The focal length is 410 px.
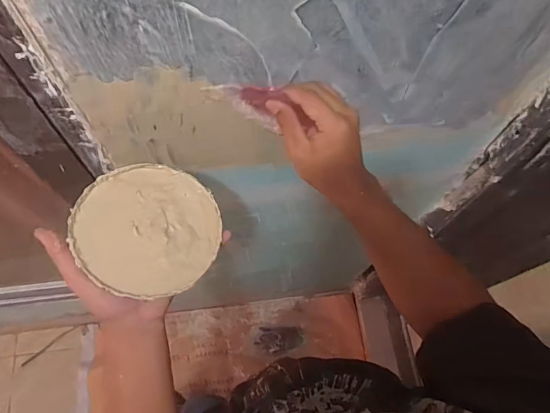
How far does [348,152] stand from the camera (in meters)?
0.412

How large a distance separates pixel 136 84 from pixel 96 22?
81 mm

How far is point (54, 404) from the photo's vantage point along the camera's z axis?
1374 millimetres

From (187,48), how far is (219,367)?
49.08 inches

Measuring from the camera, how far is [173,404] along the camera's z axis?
436 mm

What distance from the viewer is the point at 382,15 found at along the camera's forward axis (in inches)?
15.34

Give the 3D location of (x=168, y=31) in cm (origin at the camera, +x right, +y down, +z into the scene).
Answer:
(-9.9, -16.1, 37.5)

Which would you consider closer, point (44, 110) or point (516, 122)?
point (44, 110)

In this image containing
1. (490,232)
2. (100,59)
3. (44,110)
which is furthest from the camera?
(490,232)

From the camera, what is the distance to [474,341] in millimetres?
510

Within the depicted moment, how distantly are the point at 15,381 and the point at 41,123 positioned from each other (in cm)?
125.2

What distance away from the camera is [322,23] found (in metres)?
0.390

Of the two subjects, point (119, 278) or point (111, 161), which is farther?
point (111, 161)

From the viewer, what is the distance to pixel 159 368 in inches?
16.64

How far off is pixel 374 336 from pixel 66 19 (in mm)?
1365

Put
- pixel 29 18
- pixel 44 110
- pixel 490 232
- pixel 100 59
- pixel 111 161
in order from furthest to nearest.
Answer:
pixel 490 232
pixel 111 161
pixel 44 110
pixel 100 59
pixel 29 18

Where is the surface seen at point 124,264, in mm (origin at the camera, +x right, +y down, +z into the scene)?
(-149, 57, 404)

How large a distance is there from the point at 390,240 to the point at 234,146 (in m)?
0.303

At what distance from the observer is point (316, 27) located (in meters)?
0.393

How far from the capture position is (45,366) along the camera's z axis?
4.605 feet

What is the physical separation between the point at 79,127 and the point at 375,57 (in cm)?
35.1

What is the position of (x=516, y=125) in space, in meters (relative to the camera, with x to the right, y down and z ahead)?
(0.343, -0.115, 0.575)

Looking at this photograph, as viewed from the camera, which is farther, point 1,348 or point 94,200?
point 1,348
